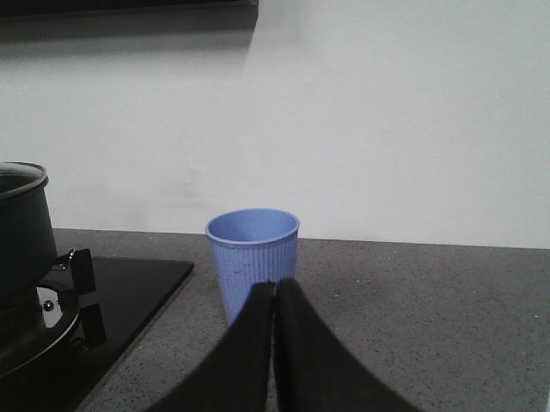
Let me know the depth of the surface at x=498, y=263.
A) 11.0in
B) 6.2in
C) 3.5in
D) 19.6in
D)
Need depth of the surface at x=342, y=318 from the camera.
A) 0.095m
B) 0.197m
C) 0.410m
C)
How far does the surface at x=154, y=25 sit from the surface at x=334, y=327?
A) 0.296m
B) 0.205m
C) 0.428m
C)
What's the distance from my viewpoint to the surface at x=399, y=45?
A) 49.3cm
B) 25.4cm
A)
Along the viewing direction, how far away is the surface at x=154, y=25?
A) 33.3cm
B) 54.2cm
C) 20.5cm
B)
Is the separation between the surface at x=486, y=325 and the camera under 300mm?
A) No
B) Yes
A)
